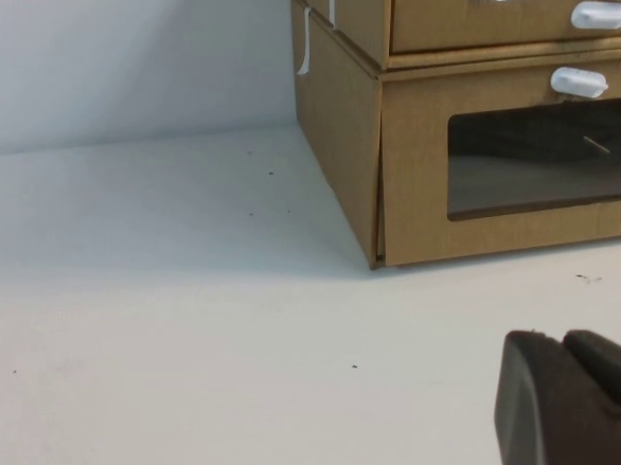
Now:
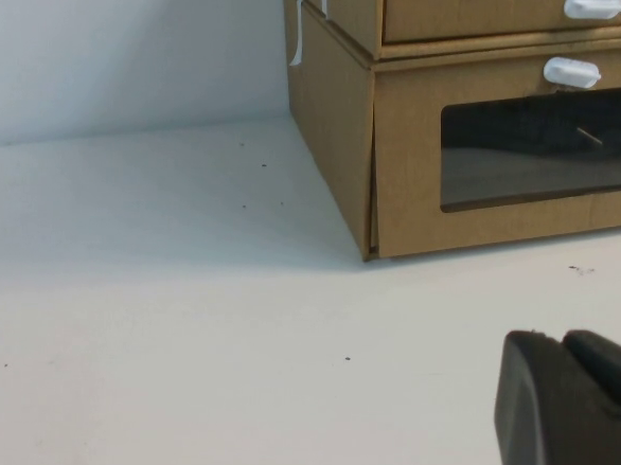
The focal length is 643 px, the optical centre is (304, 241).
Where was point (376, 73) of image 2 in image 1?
[384, 83]
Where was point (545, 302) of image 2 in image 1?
[552, 311]
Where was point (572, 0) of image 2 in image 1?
[579, 10]
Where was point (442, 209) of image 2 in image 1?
[449, 217]
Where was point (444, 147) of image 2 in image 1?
[451, 156]
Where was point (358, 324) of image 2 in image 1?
[365, 332]
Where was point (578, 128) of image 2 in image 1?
[584, 137]
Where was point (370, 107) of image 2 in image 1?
[377, 116]
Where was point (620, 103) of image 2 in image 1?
out of view
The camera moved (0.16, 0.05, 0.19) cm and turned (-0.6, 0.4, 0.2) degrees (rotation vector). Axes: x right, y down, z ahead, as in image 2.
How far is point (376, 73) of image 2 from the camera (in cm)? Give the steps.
In image 1: (384, 83)
Lens distortion: small
Without the rotation = (384, 83) rotated by (0.6, -0.4, -0.2) degrees = (379, 76)
Disparity in x = 379 − 376 = 3 px, too small to triangulate
Estimated depth ≈ 39.3 cm
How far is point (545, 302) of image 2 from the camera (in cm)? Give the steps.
In image 1: (552, 311)
Lens distortion: small
Without the rotation = (552, 311) rotated by (0.6, -0.4, -0.2) degrees = (547, 303)
Disparity in x = 547 − 545 = 2 px, too small to triangulate
Estimated depth ≈ 41.2 cm
